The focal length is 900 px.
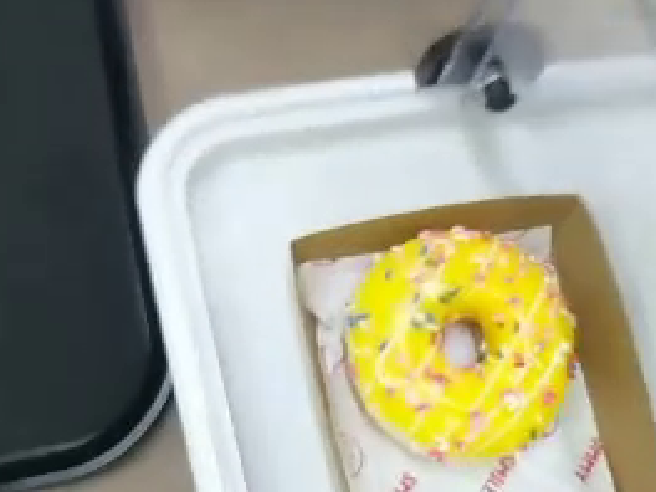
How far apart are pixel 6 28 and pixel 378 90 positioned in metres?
0.181

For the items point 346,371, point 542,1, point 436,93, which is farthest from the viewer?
point 436,93

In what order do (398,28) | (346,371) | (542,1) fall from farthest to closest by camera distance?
(398,28), (346,371), (542,1)

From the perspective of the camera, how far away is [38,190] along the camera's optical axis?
14.98 inches

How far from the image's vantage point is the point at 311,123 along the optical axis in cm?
38.2

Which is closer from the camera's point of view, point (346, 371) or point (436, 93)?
point (346, 371)

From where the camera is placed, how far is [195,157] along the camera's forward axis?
36.9 centimetres

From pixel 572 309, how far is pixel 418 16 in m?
0.165

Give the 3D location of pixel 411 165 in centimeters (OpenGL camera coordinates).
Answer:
(3.7, 3.7, -40.2)

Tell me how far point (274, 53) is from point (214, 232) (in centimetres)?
9.8

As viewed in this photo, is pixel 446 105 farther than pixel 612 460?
Yes

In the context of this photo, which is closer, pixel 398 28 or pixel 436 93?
pixel 436 93

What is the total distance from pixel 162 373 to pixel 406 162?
14.2 cm

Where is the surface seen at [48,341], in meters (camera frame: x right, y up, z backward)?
(-0.116, -0.038, -0.358)

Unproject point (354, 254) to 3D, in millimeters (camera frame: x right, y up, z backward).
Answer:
(11, -3, -369)

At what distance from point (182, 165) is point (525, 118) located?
165 millimetres

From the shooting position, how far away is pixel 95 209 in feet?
1.248

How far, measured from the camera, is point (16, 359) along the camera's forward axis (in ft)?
1.162

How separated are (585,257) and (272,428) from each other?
0.494 feet

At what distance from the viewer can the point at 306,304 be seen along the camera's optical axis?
1.175ft

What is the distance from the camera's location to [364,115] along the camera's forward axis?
0.387 metres

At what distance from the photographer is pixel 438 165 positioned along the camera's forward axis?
40.4 centimetres

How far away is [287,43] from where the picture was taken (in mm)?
420
